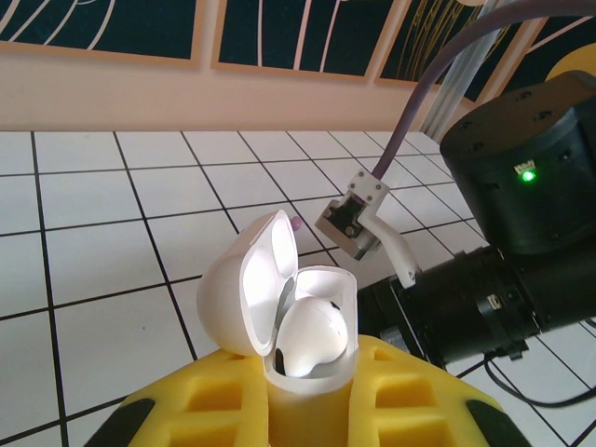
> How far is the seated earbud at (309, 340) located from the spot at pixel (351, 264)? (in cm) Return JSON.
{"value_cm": 39.7}
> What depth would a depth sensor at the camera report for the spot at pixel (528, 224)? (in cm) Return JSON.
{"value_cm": 16.4}
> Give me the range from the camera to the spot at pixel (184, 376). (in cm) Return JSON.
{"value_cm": 6.8}
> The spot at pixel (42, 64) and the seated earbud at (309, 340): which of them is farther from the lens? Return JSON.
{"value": "spot at pixel (42, 64)"}
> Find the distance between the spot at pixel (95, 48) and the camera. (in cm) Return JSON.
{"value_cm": 46.9}
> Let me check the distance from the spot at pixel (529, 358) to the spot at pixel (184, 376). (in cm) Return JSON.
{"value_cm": 48.2}
